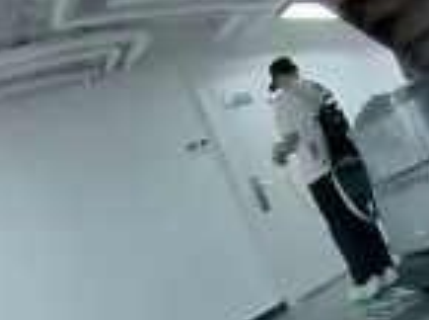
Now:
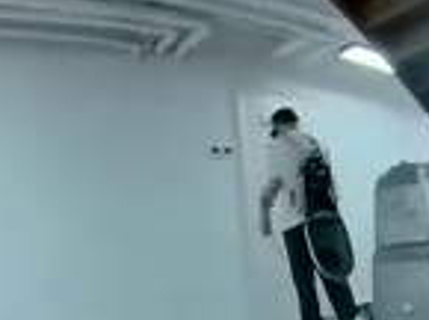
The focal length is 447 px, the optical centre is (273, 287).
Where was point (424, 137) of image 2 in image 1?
[385, 67]
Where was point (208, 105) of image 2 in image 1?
[172, 106]
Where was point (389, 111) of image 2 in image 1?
[344, 53]
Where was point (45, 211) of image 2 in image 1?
[54, 255]
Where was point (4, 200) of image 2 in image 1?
[12, 257]
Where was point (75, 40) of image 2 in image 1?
[27, 87]
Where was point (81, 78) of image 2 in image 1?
[45, 121]
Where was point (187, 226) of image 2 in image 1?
[190, 226]
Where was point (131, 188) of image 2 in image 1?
[126, 207]
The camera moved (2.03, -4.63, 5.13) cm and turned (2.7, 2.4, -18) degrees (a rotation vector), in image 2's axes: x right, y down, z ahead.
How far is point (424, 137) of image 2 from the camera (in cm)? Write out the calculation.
Match in image 1: (385, 67)
Lens distortion: too large to triangulate
Depth by eye ≈ 470.1 cm
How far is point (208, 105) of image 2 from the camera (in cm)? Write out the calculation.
Match in image 1: (172, 106)
Lens distortion: too large to triangulate
Depth by eye ≈ 328.1 cm
